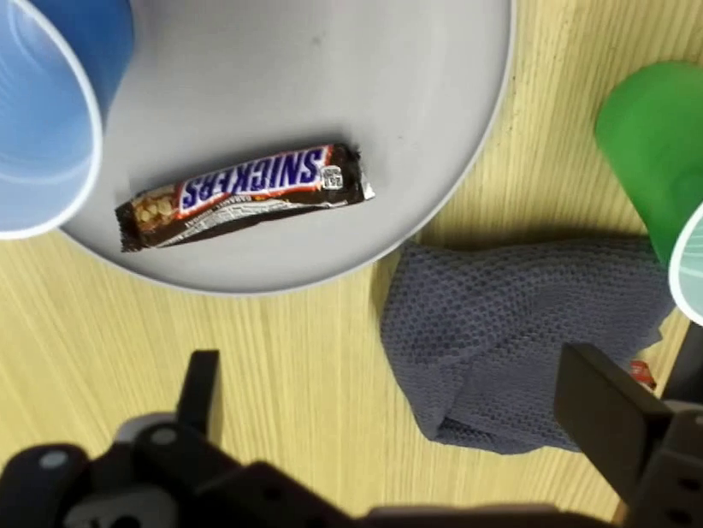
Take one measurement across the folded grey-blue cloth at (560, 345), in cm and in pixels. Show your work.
True size ≈ 17.6 cm
Edge pixels: (385, 353), (658, 341)
Size in the image = √((658 − 385)² + (353 − 341)²) = 273 px
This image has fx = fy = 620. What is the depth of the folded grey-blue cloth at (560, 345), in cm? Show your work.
Depth = focal length × true size ÷ size in the image = 620 × 17.6 ÷ 273 = 40.0 cm
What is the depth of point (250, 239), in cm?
36.7
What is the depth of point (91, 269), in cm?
38.9
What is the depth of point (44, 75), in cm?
30.1
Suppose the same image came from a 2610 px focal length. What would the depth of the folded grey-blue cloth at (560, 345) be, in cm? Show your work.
Depth = focal length × true size ÷ size in the image = 2610 × 17.6 ÷ 273 = 168.3 cm
